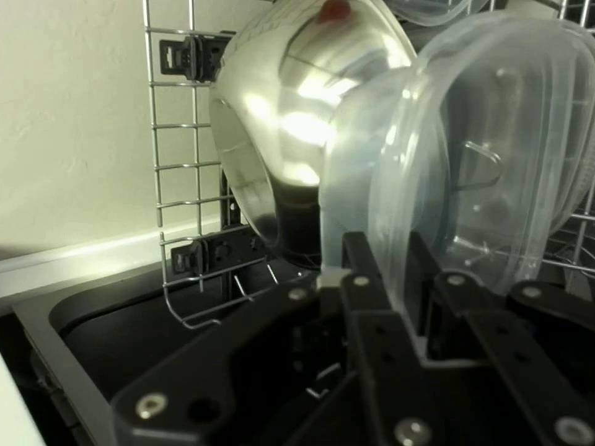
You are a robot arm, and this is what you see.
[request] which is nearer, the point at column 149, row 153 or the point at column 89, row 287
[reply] the point at column 89, row 287
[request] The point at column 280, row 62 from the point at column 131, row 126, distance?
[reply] about 29.2 cm
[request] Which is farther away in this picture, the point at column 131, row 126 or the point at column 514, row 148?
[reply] the point at column 131, row 126
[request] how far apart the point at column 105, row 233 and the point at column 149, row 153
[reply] about 11.2 cm
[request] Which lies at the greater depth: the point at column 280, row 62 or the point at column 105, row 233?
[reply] the point at column 105, row 233
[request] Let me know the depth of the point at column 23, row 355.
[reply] about 38.8 cm
